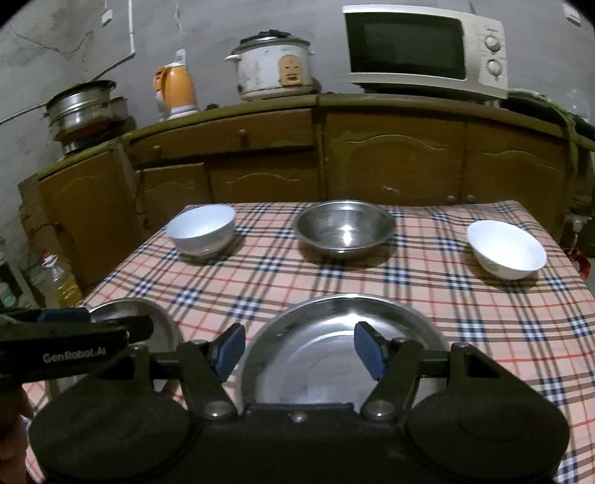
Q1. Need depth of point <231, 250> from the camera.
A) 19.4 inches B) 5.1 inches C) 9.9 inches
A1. A) 19.4 inches

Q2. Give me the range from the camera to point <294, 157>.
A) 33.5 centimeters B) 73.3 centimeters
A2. B) 73.3 centimeters

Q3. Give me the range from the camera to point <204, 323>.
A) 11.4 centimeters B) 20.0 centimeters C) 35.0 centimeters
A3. C) 35.0 centimeters

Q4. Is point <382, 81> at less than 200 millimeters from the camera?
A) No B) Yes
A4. A) No

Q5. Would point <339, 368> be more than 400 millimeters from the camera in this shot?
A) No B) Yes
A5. A) No

